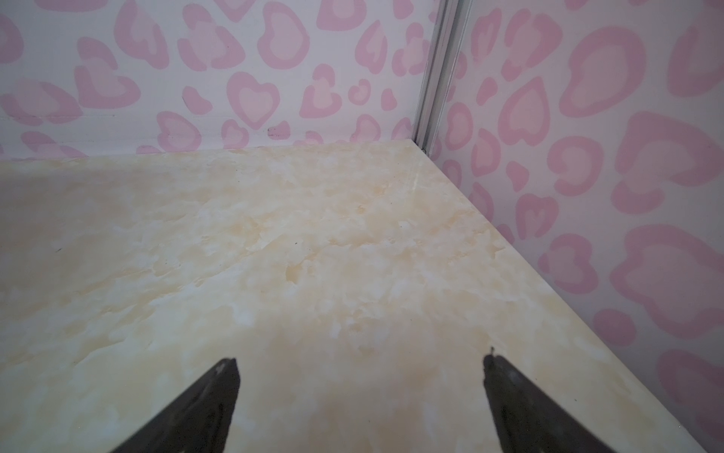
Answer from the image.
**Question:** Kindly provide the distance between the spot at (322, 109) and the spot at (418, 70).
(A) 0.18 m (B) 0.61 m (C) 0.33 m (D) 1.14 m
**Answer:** (A) 0.18 m

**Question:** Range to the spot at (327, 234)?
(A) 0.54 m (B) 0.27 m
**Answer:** (B) 0.27 m

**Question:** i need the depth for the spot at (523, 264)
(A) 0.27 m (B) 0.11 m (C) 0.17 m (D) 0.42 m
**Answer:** (A) 0.27 m

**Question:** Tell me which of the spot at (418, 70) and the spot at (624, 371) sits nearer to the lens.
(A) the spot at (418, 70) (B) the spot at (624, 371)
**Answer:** (B) the spot at (624, 371)

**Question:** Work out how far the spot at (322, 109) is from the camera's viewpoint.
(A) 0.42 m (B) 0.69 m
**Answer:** (A) 0.42 m

